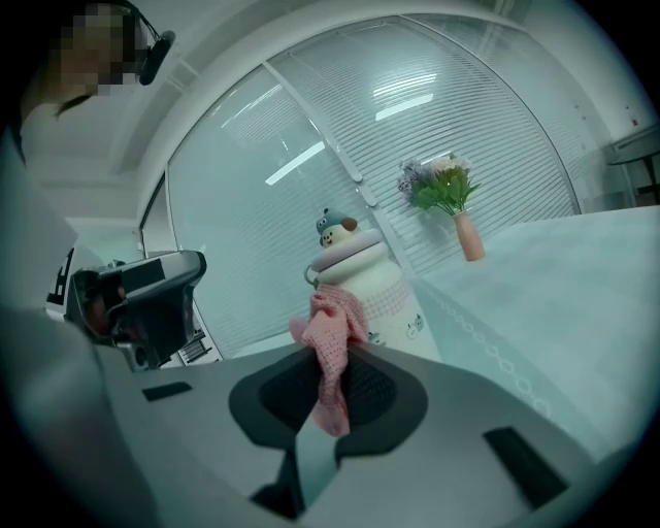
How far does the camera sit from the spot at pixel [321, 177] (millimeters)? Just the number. 537
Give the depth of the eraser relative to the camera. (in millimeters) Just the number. not in frame
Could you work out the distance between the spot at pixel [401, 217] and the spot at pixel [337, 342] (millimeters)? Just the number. 493
